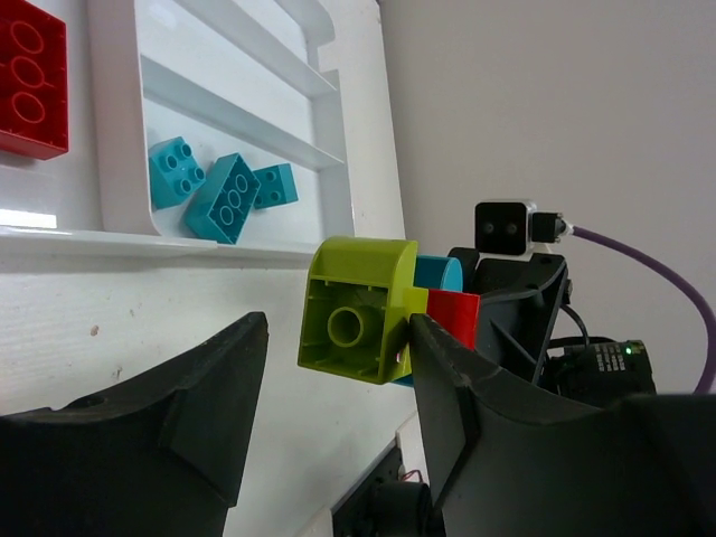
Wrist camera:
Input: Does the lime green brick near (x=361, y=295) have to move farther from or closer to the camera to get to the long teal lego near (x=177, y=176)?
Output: Farther
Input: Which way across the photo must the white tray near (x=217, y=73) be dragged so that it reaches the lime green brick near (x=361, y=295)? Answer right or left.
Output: Right
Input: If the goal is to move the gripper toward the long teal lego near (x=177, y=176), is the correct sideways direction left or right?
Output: Left
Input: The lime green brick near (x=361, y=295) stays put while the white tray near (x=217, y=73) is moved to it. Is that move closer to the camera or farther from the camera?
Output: Closer
